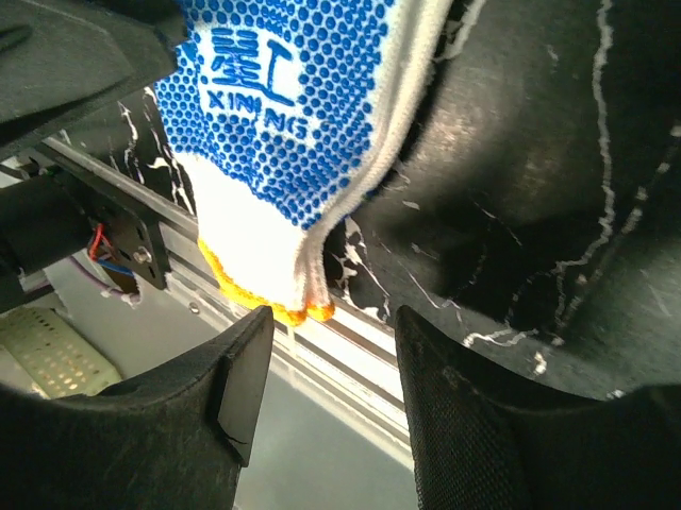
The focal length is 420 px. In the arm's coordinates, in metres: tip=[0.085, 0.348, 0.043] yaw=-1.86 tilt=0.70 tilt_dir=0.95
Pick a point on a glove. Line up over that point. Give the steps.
Glove: at (289, 103)
Going straight down, the gripper lands at: (383, 271)
Gap right in the picture ≈ -0.031 m
Gap up in the picture ≈ 0.065 m
Picture right, in the arm's axes = (cos(yaw), sin(yaw)) = (cos(-1.86), sin(-1.86)) = (-0.285, -0.958)
Picture up, in the arm's axes = (-sin(yaw), cos(yaw)) = (0.958, -0.285)
Move = gap right * picture right + gap up * picture up = -0.031 * (-0.285, -0.958) + 0.065 * (0.958, -0.285) = (0.071, 0.011) m
Goal = tip + move = (0.085, 0.348) + (0.071, 0.011) = (0.156, 0.359) m
Distance to move = sqrt(0.071^2 + 0.011^2) = 0.072 m
Lined up already (within 0.02 m)? 0.072 >= 0.02, so no
